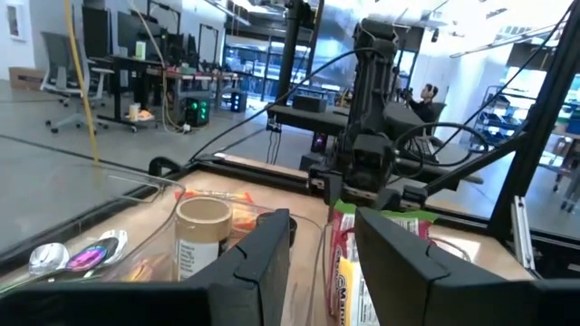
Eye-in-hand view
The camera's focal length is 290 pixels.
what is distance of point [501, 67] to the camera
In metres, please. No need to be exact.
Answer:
4.7 meters.
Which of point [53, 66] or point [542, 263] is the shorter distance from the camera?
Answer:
Point [542, 263].
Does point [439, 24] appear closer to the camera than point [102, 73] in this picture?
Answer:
No.
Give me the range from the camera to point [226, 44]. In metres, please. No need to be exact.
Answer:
5.3 meters.
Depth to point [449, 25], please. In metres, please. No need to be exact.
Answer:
4.8 meters.
